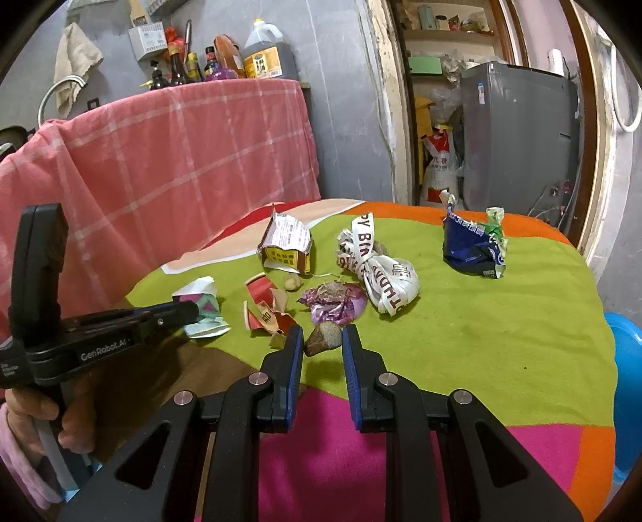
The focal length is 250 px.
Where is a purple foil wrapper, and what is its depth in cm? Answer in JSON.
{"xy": [335, 305], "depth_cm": 18.3}
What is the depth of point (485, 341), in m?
0.129
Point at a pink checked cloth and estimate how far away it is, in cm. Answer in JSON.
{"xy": [173, 173], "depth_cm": 27.7}
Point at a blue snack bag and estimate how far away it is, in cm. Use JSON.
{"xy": [474, 249], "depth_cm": 17.4}
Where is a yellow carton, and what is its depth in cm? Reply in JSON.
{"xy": [287, 249], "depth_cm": 23.2}
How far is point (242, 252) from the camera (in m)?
0.267
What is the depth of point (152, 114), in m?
0.217
